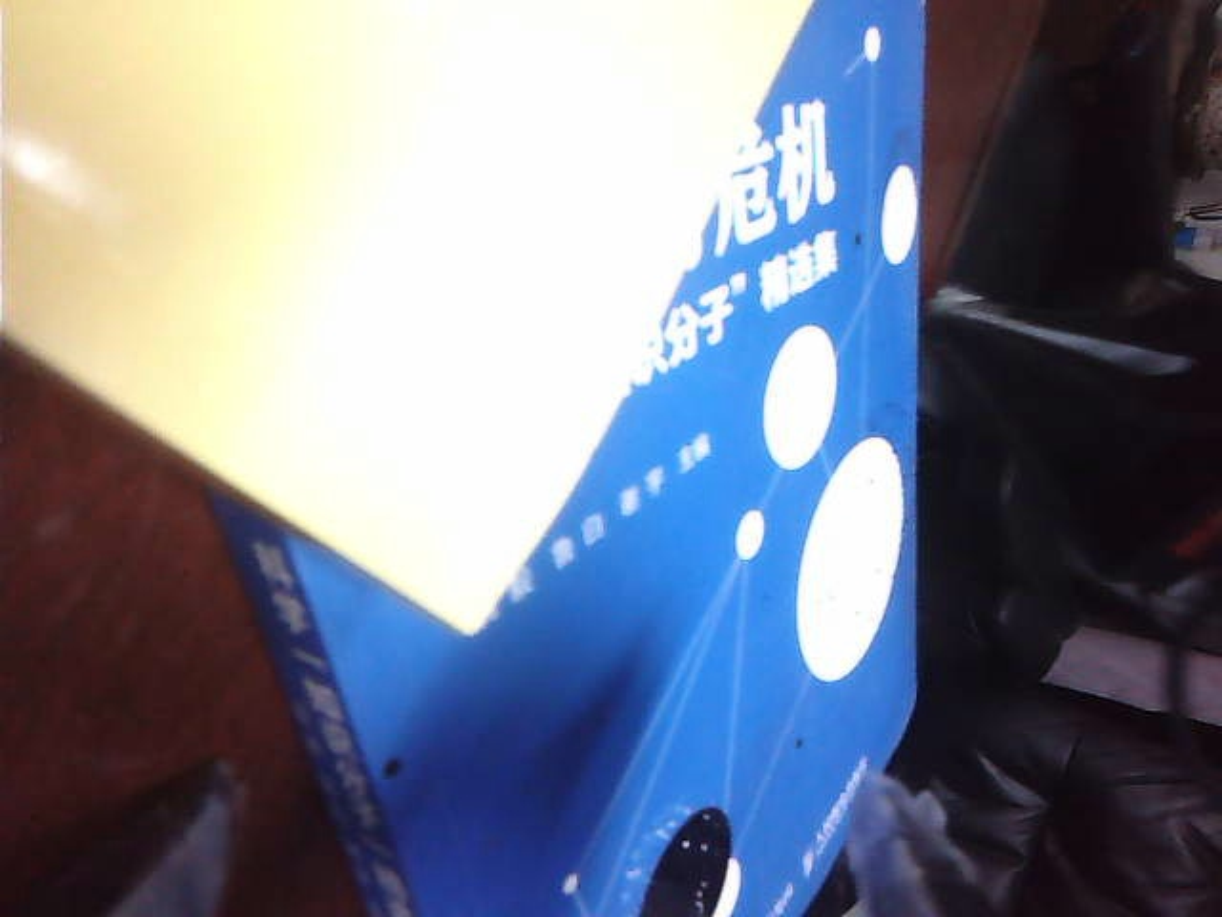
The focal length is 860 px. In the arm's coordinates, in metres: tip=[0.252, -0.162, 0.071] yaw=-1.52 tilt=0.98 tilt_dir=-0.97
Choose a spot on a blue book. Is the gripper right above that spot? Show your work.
Blue book: at (764, 633)
Where the gripper would land: (435, 763)
Gap right in the picture ~ 0.081 m
Gap up in the picture ~ 0.002 m
Picture right, in the arm's axes = (cos(yaw), sin(yaw)) = (cos(-1.52), sin(-1.52)) = (0.051, -0.999)
Picture up, in the arm's axes = (-sin(yaw), cos(yaw)) = (0.999, 0.051)
Move = gap right * picture right + gap up * picture up = 0.081 * (0.051, -0.999) + 0.002 * (0.999, 0.051) = (0.006, -0.081) m
Target = tip + move = (0.252, -0.162) + (0.006, -0.081) = (0.258, -0.243) m
Length of the move = sqrt(0.006**2 + (-0.081)**2) = 0.081 m
Lined up (within 0.02 m)? 0.081 >= 0.02, so no
